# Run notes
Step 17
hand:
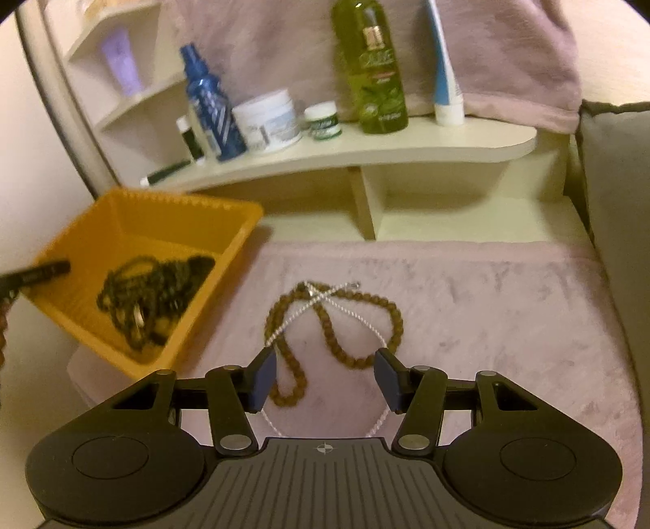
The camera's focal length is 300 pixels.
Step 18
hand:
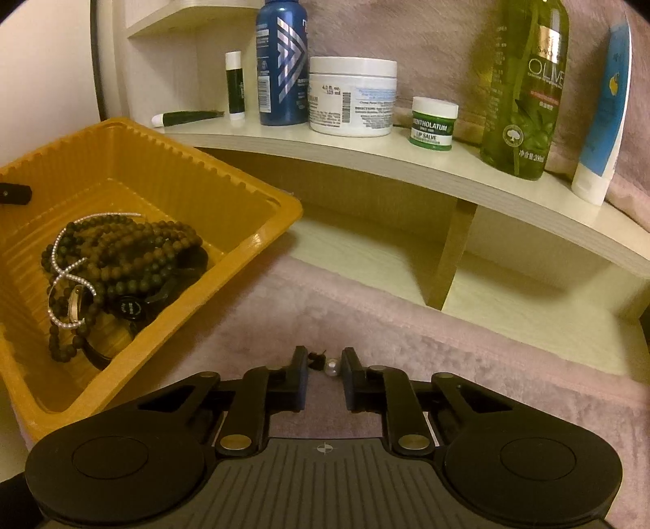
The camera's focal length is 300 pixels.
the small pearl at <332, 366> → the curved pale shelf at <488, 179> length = 138 millimetres
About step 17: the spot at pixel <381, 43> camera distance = 196 millimetres
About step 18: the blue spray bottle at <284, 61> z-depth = 188 millimetres
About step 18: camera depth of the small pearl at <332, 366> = 167 millimetres
